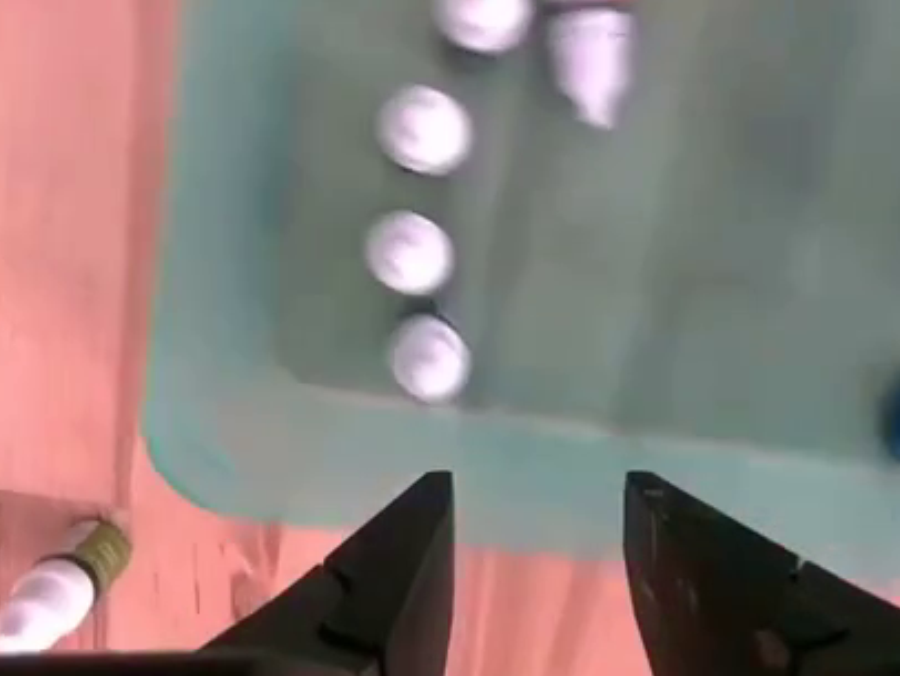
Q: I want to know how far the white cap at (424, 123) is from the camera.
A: 6 inches
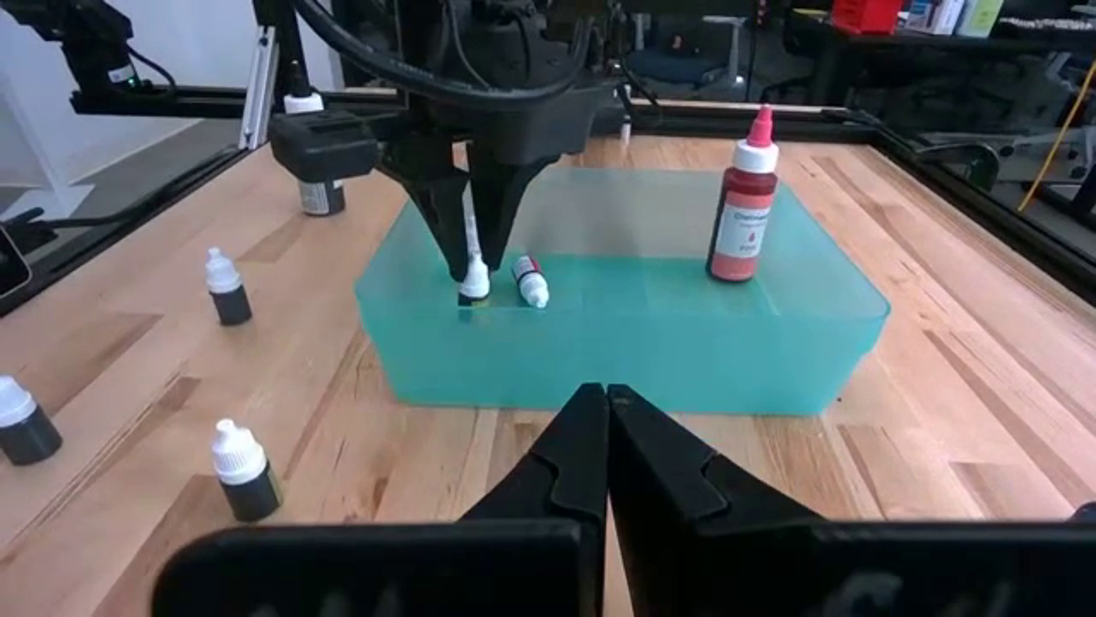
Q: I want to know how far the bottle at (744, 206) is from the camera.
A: 14 inches
